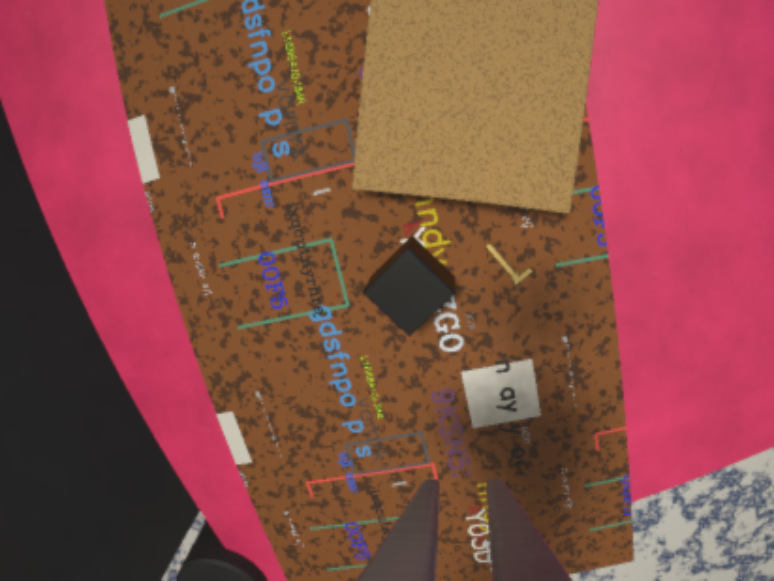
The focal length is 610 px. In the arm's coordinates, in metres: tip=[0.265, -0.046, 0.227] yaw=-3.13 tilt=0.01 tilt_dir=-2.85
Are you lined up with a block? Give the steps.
Block: at (410, 286)
Where the gripper would land: (456, 248)
Offset right in the image ≈ -0.028 m
Offset up in the image ≈ -0.015 m
Image right, in the arm's axes = (cos(yaw), sin(yaw)) = (cos(-3.13), sin(-3.13)) = (-1.000, -0.012)
Image up, in the arm's axes = (-sin(yaw), cos(yaw)) = (0.012, -1.000)
Move = offset right × image right + offset up × image up = -0.028 × (-1.000, -0.012) + (-0.015) × (0.012, -1.000) = (0.028, 0.015) m
Target = tip + move = (0.265, -0.046) + (0.028, 0.015) = (0.293, -0.031) m
Length of the move = √(0.028² + 0.015²) = 0.032 m
Lined up (within 0.02 m)? 0.032 ≥ 0.02, so no
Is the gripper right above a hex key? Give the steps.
Hex key: at (508, 266)
Where the gripper would land: (456, 248)
Offset right in the image ≈ 0.036 m
Offset up in the image ≈ -0.011 m
Image right, in the arm's axes = (cos(yaw), sin(yaw)) = (cos(-3.13), sin(-3.13)) = (-1.000, -0.012)
Image up, in the arm's axes = (-sin(yaw), cos(yaw)) = (0.012, -1.000)
Move = offset right × image right + offset up × image up = 0.036 × (-1.000, -0.012) + (-0.011) × (0.012, -1.000) = (-0.036, 0.011) m
Target = tip + move = (0.265, -0.046) + (-0.036, 0.011) = (0.229, -0.035) m
Length of the move = √((-0.036)² + 0.011²) = 0.038 m
Lined up (within 0.02 m)? 0.038 ≥ 0.02, so no
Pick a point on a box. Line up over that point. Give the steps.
Box: at (478, 61)
Where the gripper would land: (456, 248)
Offset right in the image ≈ 0.014 m
Offset up in the image ≈ 0.124 m
Image right, in the arm's axes = (cos(yaw), sin(yaw)) = (cos(-3.13), sin(-3.13)) = (-1.000, -0.012)
Image up, in the arm's axes = (-sin(yaw), cos(yaw)) = (0.012, -1.000)
Move = offset right × image right + offset up × image up = 0.014 × (-1.000, -0.012) + 0.124 × (0.012, -1.000) = (-0.013, -0.124) m
Target = tip + move = (0.265, -0.046) + (-0.013, -0.124) = (0.252, -0.170) m
Length of the move = √((-0.013)² + (-0.124)²) = 0.125 m
Already lined up (within 0.02 m)? 0.125 ≥ 0.02, so no
